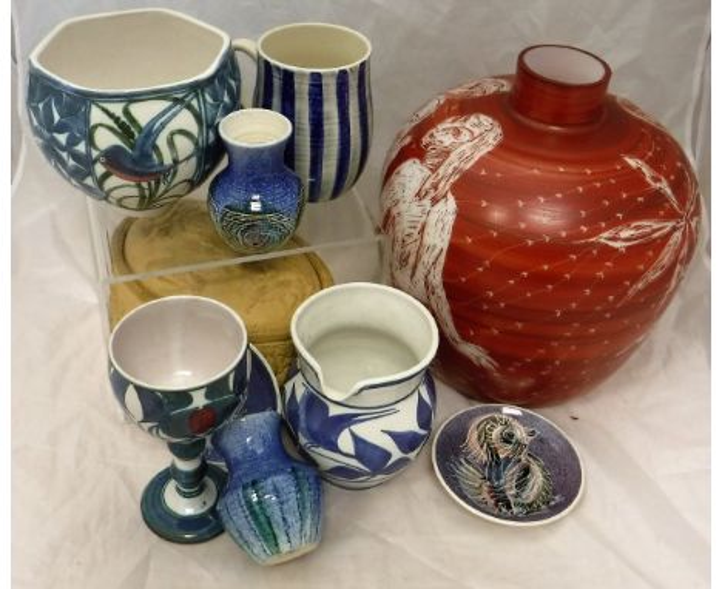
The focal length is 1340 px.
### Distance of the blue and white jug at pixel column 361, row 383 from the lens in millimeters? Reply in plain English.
806mm from the camera.

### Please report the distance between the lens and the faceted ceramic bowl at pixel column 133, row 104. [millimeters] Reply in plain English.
I'd say 823mm.

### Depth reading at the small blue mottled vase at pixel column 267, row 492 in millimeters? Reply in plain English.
I'd say 807mm.

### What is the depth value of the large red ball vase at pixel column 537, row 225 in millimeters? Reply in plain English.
Depth: 853mm.

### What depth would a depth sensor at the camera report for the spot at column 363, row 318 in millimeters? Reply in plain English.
Estimated at 905mm.

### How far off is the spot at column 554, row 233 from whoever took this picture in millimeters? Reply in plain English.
It's 851mm away.

